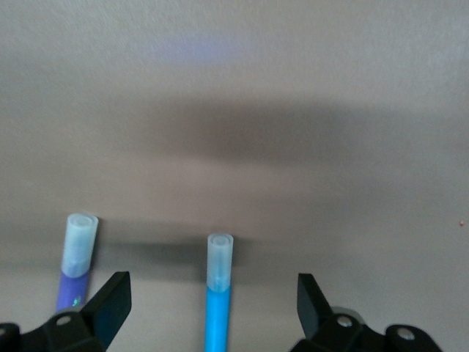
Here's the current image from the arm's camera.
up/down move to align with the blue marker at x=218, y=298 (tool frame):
Down 2 centimeters.
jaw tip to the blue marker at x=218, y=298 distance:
3 centimeters.
